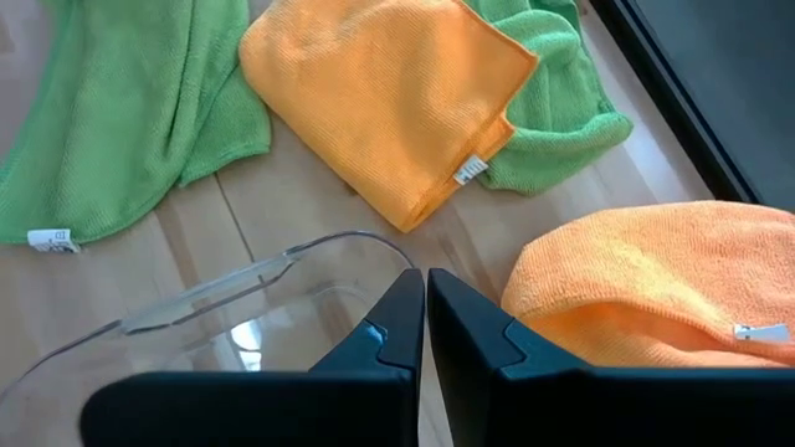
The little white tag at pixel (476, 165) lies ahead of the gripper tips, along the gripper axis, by 17 centimetres.
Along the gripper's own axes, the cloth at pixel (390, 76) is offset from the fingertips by 1 centimetre left, 5 centimetres up and 20 centimetres forward.
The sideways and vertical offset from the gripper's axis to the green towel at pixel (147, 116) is 17 centimetres left and 3 centimetres up.
